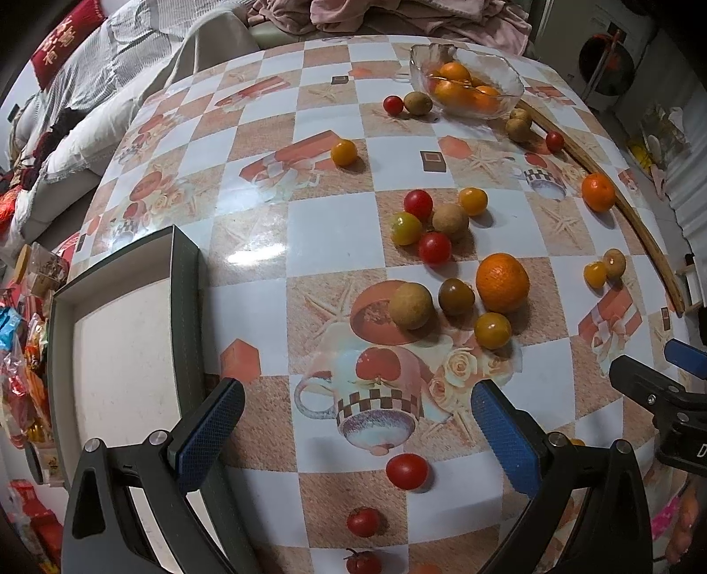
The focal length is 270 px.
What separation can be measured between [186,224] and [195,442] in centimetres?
20.0

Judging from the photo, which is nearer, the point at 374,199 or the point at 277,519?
the point at 277,519

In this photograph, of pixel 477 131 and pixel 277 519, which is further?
pixel 477 131

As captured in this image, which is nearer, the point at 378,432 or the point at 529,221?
the point at 378,432

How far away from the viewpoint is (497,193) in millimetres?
192

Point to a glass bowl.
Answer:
(507, 77)

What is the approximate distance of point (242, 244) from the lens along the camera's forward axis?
0.189m

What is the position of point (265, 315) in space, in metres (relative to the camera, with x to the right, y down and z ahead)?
(-0.060, 0.009, 0.173)

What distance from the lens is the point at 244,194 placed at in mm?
203

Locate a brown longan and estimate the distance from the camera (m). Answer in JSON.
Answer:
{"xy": [410, 305], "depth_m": 0.148}

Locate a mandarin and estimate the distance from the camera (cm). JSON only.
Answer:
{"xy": [503, 282], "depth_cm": 14.0}

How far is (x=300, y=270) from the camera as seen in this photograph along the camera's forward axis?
0.593ft

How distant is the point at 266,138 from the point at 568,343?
0.318m

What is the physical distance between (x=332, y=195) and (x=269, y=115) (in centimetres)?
14.8

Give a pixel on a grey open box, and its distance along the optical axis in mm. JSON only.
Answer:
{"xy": [185, 309], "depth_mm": 154}

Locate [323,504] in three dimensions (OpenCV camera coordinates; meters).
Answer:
(-0.021, 0.128, 0.137)

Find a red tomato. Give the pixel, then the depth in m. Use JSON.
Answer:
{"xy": [407, 471], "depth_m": 0.126}

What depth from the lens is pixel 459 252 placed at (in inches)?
7.01

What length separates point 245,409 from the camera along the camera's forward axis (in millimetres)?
157

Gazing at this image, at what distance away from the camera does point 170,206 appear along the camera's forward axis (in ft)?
0.682

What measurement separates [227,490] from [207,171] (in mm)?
273

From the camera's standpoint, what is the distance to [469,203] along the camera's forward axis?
0.567ft
